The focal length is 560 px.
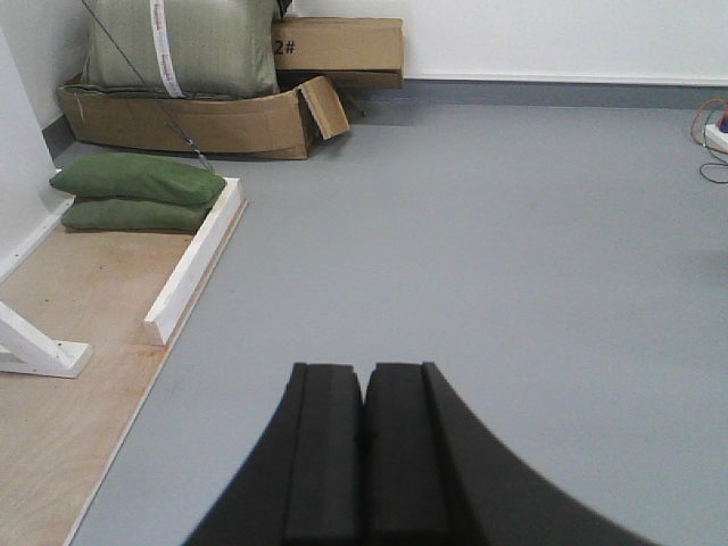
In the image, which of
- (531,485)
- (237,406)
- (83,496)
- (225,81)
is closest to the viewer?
(531,485)

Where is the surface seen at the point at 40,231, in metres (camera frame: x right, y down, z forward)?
(-0.967, -0.069, 1.699)

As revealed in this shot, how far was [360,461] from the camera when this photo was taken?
0.11m

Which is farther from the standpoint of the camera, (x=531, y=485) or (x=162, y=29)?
(x=162, y=29)

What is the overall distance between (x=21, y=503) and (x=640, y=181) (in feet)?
6.34

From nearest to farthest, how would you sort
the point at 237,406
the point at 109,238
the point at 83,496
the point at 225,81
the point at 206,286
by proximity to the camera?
1. the point at 83,496
2. the point at 237,406
3. the point at 206,286
4. the point at 109,238
5. the point at 225,81

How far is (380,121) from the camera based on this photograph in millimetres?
2353

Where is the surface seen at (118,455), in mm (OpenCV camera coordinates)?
(-481, 396, 1117)

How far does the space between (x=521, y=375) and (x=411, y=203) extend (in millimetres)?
757

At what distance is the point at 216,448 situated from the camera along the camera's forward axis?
3.701 feet

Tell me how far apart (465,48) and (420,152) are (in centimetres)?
55.8

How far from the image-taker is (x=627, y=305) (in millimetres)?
1437

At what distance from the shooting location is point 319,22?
221.5cm

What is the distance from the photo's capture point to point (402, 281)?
1.53 m

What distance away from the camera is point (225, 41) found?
1851 mm

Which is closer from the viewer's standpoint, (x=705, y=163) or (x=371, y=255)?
(x=371, y=255)

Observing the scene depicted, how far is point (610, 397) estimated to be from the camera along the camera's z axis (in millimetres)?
1209

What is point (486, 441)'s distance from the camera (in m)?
0.11

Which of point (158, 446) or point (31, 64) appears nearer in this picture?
point (158, 446)

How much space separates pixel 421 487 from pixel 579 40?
8.153ft

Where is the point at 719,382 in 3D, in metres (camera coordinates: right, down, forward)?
(0.775, 0.280, 1.238)

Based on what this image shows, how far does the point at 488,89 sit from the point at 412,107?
0.33 meters

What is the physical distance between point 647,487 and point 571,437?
6.03 inches
